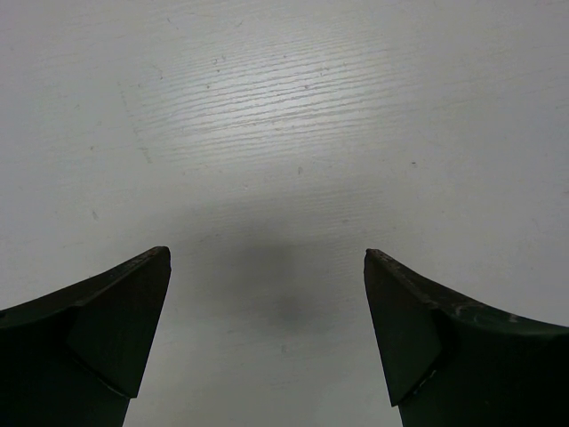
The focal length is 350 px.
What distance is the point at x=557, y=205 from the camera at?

28.2 cm

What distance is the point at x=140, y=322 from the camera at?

12.1 cm

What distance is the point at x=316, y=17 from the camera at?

25.4 cm

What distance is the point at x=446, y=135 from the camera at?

27.0 cm

